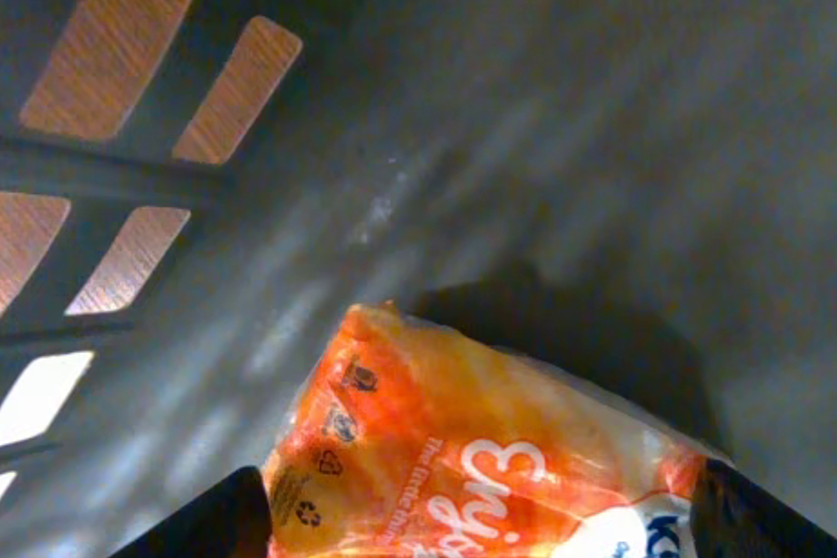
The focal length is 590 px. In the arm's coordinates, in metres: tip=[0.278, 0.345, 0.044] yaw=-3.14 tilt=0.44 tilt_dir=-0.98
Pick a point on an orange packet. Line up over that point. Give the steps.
Orange packet: pixel (480, 489)
Going straight down, the gripper lands at: (480, 496)
Offset right in the image ≈ 0.002 m
Offset up in the image ≈ 0.003 m
Image right, in the arm's axes = (cos(yaw), sin(yaw)) = (cos(-3.14), sin(-3.14)) = (-1.000, -0.002)
Image up, in the arm's axes = (-sin(yaw), cos(yaw)) = (0.002, -1.000)
Move = offset right × image right + offset up × image up = 0.002 × (-1.000, -0.002) + 0.003 × (0.002, -1.000) = (-0.002, -0.003) m
New position = tip + move = (0.278, 0.345) + (-0.002, -0.003) = (0.276, 0.342) m
Length of the move = √((-0.002)² + (-0.003)²) = 0.004 m
Lined up before the move (within 0.02 m)? 0.004 < 0.02, so yes
